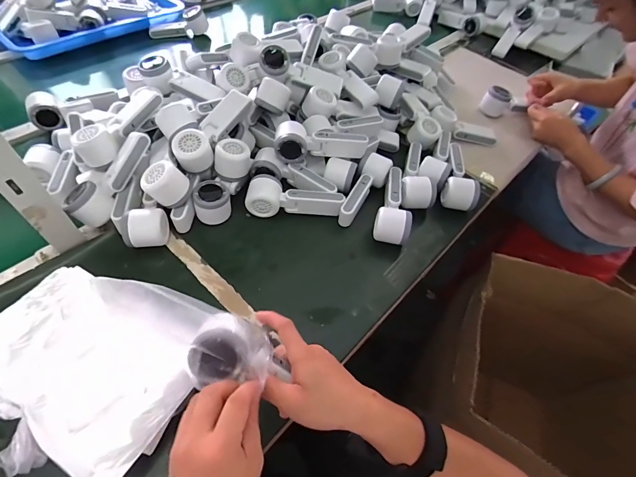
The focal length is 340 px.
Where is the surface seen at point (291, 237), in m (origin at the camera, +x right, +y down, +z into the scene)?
(-0.045, -0.002, 0.566)

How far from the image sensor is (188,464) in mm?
263

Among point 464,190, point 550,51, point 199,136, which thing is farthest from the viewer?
point 550,51

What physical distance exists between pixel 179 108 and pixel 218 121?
70 mm

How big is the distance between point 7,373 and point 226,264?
0.28 m

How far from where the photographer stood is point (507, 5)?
106.1 cm

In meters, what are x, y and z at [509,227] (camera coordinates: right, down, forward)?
(0.583, -0.033, 1.039)

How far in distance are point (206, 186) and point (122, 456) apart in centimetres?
37.6

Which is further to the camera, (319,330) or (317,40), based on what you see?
(317,40)

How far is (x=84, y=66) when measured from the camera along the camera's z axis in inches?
37.90

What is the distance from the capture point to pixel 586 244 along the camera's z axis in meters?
0.88

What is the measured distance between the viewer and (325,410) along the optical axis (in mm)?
327

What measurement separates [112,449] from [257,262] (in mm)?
286

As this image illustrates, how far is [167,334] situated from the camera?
40.8 cm

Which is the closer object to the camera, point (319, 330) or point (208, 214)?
point (319, 330)

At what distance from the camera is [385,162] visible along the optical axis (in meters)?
0.64

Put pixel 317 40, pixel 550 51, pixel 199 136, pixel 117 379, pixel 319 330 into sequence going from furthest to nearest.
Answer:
pixel 550 51 > pixel 317 40 > pixel 199 136 > pixel 319 330 > pixel 117 379

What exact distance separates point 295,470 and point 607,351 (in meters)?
0.85

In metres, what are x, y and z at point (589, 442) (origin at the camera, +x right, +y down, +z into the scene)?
(0.709, 0.533, 0.888)

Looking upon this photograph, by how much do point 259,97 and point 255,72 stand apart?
7.3 cm

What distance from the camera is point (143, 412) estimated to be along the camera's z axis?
362 millimetres

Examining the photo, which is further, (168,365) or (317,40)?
(317,40)

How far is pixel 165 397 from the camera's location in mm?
380
